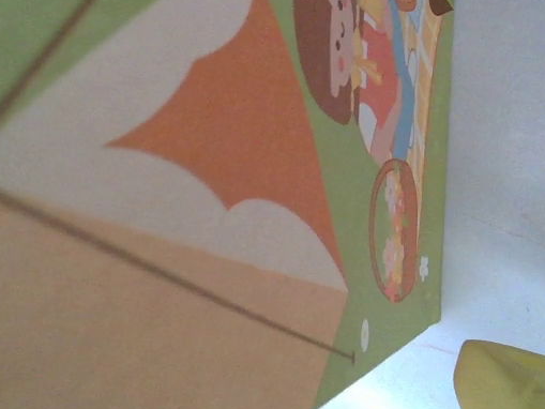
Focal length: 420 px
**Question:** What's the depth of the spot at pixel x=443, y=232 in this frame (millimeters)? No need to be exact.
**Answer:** 152 millimetres.

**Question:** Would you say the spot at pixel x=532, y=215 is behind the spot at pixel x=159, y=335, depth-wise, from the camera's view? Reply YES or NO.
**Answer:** YES.

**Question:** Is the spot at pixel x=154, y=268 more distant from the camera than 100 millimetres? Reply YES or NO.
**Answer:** NO.

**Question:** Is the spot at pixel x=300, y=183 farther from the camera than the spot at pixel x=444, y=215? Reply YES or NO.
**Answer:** NO.

